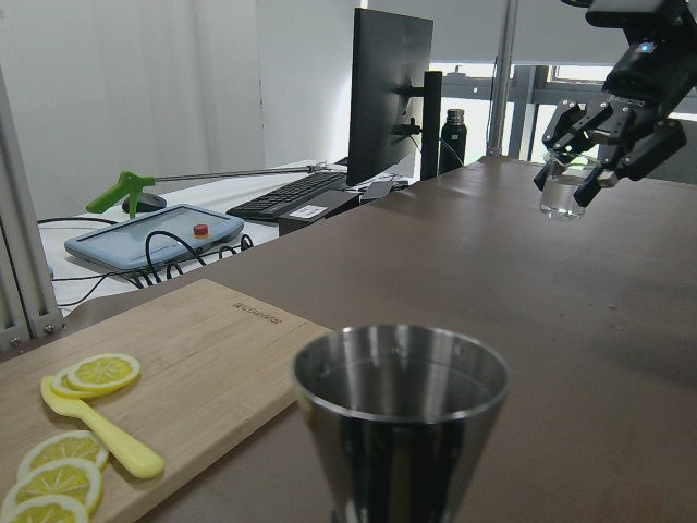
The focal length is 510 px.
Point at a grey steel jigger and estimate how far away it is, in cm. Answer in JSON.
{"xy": [400, 402], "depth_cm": 19.5}
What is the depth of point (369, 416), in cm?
15.1
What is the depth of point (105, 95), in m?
2.434
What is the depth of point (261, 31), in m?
2.245
